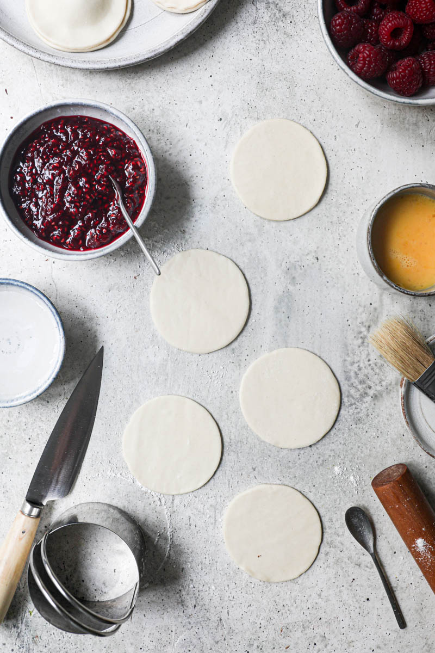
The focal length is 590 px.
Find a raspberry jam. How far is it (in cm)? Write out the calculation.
Position in the image: (78, 182)
Edge pixels: (24, 220), (134, 141)
Size in the image = √((134 - 24)² + (220 - 141)²) = 135 px
Actual size ≈ 9.3 cm
Depth = focal length × actual size / size in the image = 590 × 9.3 / 135 = 40.6 cm
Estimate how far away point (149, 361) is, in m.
0.458
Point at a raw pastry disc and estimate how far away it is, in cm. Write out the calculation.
Position in the image: (199, 301)
Edge pixels: (195, 352), (203, 249)
Size in the image = √((203 - 195)² + (352 - 249)²) = 103 px
Actual size ≈ 7.9 cm
Depth = focal length × actual size / size in the image = 590 × 7.9 / 103 = 45.3 cm
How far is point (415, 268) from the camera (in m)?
0.442
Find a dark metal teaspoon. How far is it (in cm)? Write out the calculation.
Position in the image: (368, 542)
Edge pixels: (352, 507), (404, 627)
Size in the image = √((404 - 352)² + (627 - 507)²) = 131 px
Actual size ≈ 10.1 cm
Depth = focal length × actual size / size in the image = 590 × 10.1 / 131 = 45.5 cm
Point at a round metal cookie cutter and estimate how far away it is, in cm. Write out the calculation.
Position in the image: (108, 564)
Edge pixels: (68, 630), (111, 505)
Size in the image = √((111 - 68)² + (630 - 505)²) = 132 px
Actual size ≈ 9.6 cm
Depth = focal length × actual size / size in the image = 590 × 9.6 / 132 = 42.9 cm
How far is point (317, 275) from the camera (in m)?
0.464
